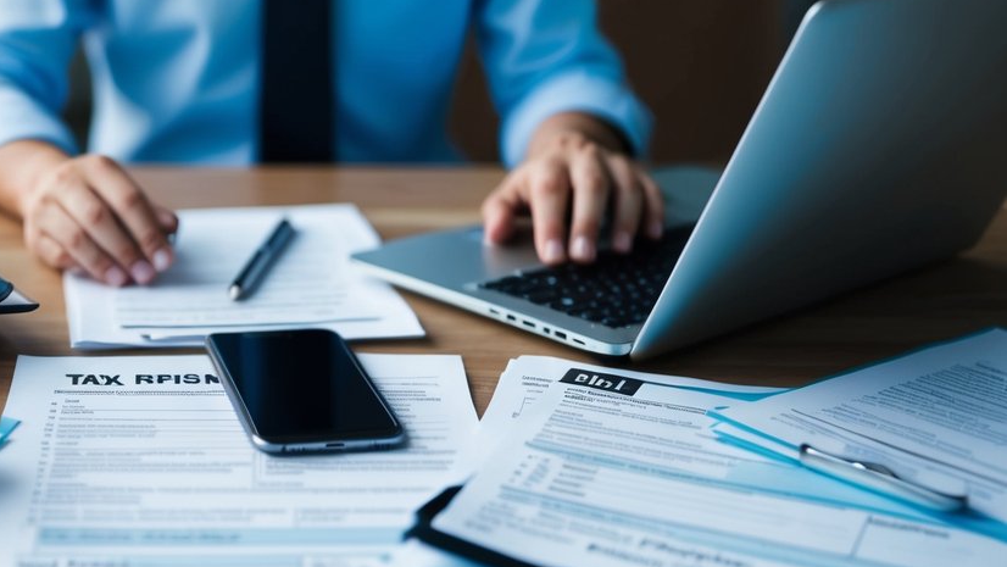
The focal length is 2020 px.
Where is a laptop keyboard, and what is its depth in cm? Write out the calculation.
Pixel: (602, 282)
Edge pixels: (480, 288), (678, 260)
Apparent size = √((678 - 480)² + (288 - 260)²) = 200 px
Real size ≈ 10.8 cm
Depth = focal length × real size / apparent size = 2020 × 10.8 / 200 = 109.1 cm
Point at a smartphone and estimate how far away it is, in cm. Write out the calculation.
Pixel: (302, 392)
Edge pixels: (206, 346), (405, 440)
Apparent size = √((405 - 206)² + (440 - 346)²) = 220 px
Real size ≈ 10.3 cm
Depth = focal length × real size / apparent size = 2020 × 10.3 / 220 = 94.6 cm
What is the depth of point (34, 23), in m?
1.499
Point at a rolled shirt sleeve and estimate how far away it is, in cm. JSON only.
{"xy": [18, 6], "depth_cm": 150.4}
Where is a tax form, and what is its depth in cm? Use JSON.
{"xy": [204, 538], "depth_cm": 83.4}
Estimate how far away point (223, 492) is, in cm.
86.7
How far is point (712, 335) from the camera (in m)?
1.035
